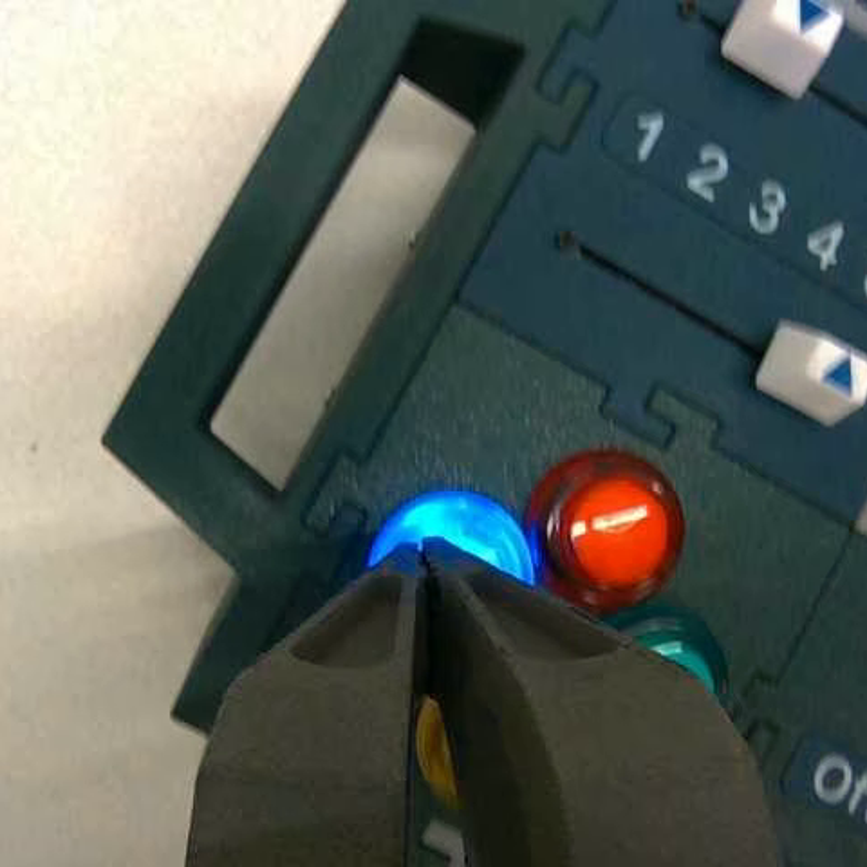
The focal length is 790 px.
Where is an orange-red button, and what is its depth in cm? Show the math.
Location: (604, 524)
Opposite edges: (587, 450), (630, 606)
Size in pixels = sqrt((630 - 587)^2 + (606 - 450)^2) = 162 px
True size: about 3.2 cm
Depth = focal length * true size / size in pixels = 790 * 3.2 / 162 = 15.6 cm
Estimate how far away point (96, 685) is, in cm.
23.4
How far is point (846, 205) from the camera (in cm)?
16.5
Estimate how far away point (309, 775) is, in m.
0.070
